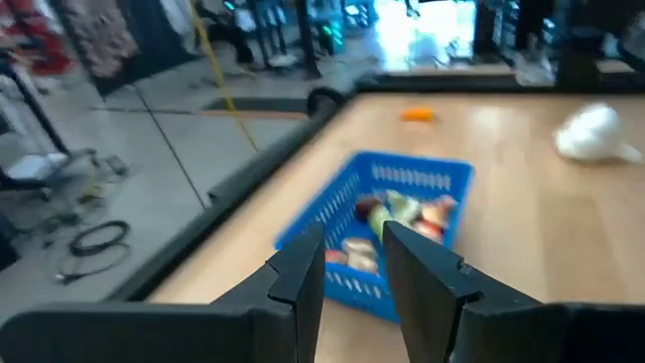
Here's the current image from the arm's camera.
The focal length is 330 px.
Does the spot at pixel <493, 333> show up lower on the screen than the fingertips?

yes

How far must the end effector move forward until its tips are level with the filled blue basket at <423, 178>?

7.7 inches

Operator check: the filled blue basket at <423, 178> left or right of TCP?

right

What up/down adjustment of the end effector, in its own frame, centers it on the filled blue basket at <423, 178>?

down: 1.8 inches

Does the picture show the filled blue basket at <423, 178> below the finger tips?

no

